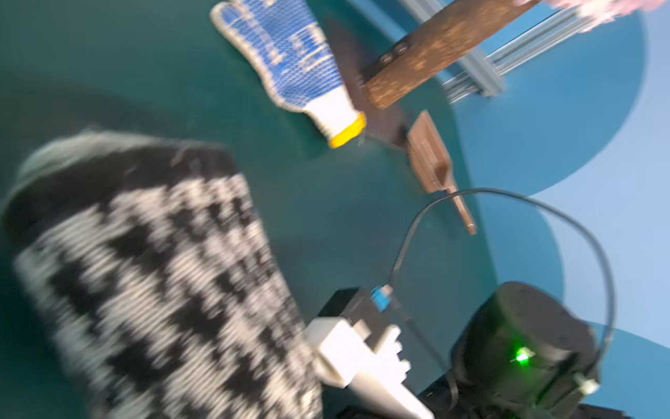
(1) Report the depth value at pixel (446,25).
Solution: around 0.359m
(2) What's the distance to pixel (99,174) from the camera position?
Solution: around 0.110m
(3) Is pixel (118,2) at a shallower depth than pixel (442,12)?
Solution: yes
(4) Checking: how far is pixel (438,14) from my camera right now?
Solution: around 0.365m
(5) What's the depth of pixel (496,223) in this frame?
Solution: around 0.674m
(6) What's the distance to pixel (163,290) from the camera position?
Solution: around 0.114m
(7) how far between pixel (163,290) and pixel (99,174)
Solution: around 0.039m
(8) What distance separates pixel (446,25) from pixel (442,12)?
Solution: around 0.015m
